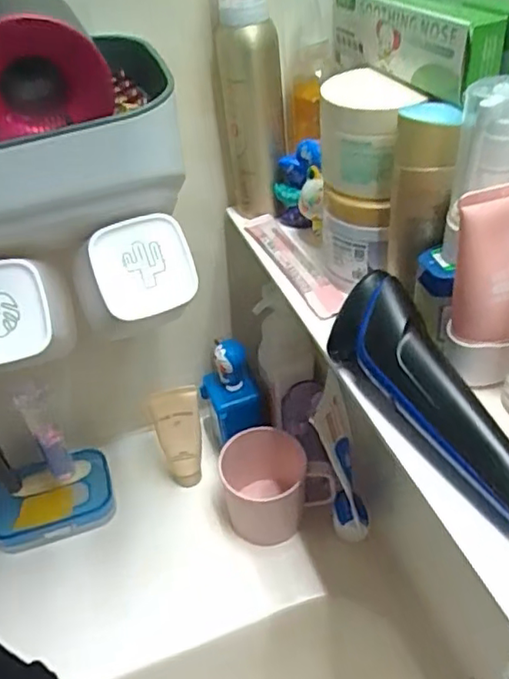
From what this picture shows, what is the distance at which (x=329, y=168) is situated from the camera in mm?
379

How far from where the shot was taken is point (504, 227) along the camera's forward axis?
28.4 centimetres

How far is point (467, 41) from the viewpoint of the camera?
0.29 meters

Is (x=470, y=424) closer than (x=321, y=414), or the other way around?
(x=470, y=424)

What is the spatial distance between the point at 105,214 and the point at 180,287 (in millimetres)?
61

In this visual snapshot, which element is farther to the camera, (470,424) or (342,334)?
(342,334)

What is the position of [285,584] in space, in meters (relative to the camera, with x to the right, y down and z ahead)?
(0.029, 0.228, 0.583)

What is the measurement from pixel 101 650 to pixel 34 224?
0.43 metres

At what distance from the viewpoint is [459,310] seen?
0.32 m

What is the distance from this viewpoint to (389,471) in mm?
560

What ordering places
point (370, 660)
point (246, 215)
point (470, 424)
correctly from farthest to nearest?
1. point (370, 660)
2. point (246, 215)
3. point (470, 424)

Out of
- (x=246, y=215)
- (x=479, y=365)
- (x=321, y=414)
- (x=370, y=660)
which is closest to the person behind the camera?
(x=479, y=365)

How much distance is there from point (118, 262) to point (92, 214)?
1.23 inches

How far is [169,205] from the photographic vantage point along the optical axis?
1.270 feet

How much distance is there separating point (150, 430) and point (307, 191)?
0.33 m

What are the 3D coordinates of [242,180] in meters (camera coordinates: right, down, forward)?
(-0.010, -0.128, 0.487)

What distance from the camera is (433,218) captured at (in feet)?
1.13

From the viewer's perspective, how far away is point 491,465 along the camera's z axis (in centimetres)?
28.6

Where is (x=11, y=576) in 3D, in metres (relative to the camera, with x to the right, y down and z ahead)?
(-0.226, 0.219, 0.575)

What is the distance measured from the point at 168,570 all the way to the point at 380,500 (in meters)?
0.21

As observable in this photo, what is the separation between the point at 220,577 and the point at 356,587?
0.423 feet

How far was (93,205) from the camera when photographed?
1.125ft

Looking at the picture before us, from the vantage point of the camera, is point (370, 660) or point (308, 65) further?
point (370, 660)
